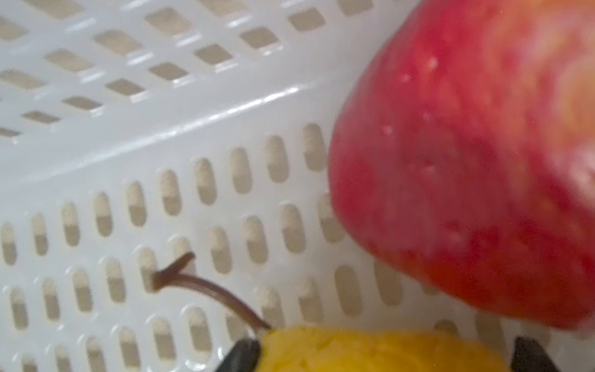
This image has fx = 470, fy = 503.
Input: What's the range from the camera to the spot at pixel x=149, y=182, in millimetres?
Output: Estimated at 130 millimetres.
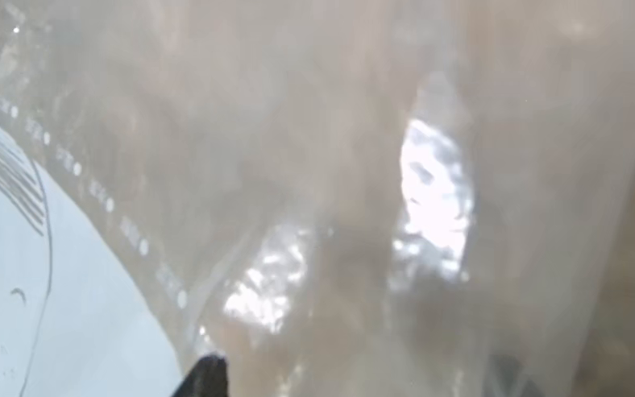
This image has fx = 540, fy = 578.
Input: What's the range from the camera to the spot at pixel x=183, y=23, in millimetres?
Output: Estimated at 174 millimetres.
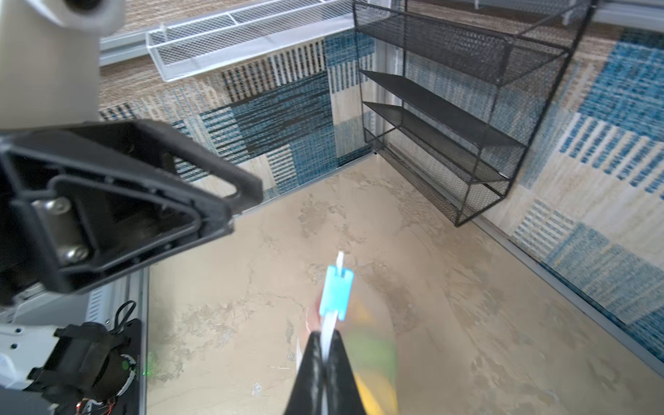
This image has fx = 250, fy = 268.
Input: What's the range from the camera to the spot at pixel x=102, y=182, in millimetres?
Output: Estimated at 100 millimetres.
